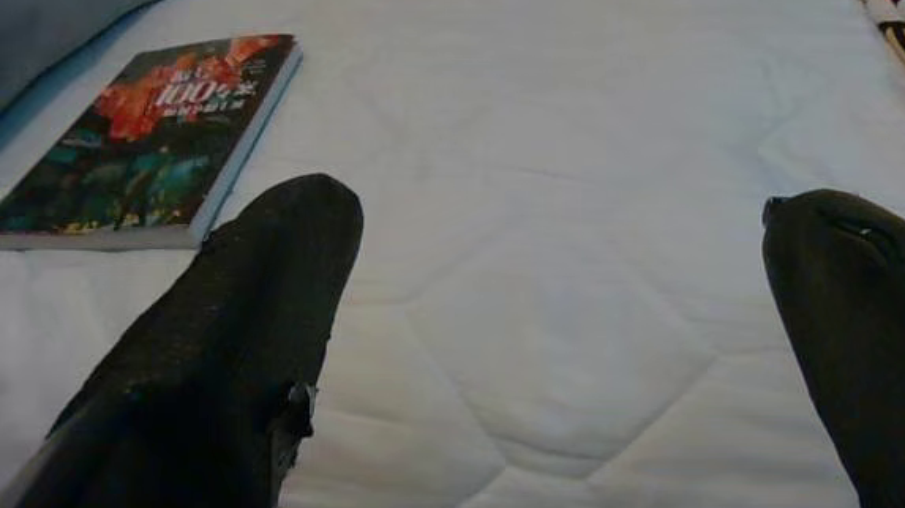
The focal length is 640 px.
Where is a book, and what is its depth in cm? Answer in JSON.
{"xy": [142, 172], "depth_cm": 40.2}
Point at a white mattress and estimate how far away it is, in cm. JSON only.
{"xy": [588, 38], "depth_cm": 46.8}
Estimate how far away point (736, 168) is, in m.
0.360
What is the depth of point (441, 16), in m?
0.517
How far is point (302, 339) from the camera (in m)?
0.078
